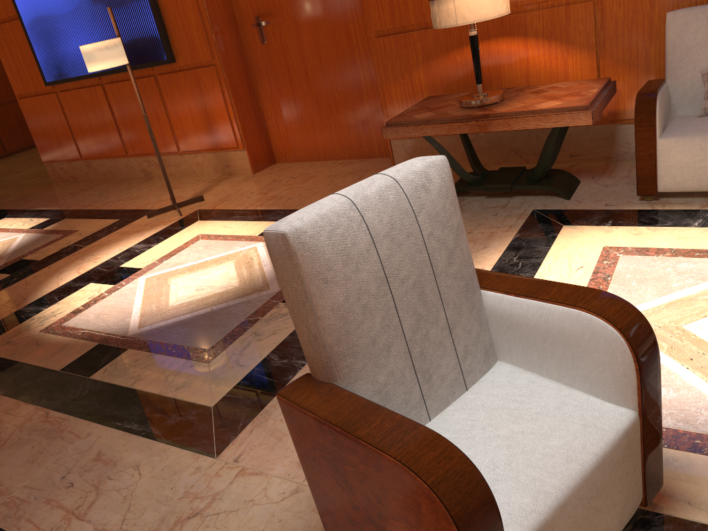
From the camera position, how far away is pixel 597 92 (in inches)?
134

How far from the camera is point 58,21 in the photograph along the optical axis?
242 inches

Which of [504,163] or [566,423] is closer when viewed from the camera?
[566,423]

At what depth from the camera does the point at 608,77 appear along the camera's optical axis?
3895mm

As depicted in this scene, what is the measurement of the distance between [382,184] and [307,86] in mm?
4232

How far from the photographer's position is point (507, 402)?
1.53 meters

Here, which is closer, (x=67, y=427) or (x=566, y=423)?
(x=566, y=423)

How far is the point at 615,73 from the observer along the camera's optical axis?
386 cm

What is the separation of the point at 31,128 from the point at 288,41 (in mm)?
3741

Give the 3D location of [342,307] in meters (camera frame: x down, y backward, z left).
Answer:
(0.15, -1.39, 0.03)

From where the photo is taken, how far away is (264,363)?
8.78ft

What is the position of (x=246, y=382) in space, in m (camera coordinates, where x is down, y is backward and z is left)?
(0.59, -2.57, 0.45)

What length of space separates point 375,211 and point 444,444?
553mm

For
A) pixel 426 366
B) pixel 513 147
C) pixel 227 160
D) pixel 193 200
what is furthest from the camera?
pixel 227 160

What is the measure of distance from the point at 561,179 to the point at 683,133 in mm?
765

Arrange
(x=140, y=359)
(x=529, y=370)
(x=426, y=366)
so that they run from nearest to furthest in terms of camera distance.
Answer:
1. (x=426, y=366)
2. (x=529, y=370)
3. (x=140, y=359)

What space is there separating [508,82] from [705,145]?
1448 mm

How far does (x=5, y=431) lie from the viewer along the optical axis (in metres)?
2.60

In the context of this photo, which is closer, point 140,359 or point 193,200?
point 140,359

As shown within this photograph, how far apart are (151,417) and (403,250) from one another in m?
1.53

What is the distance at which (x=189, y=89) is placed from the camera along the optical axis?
5.72m

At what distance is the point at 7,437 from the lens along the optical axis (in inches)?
101

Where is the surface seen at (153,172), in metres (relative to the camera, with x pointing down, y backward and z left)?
(-0.73, -6.55, 2.14)
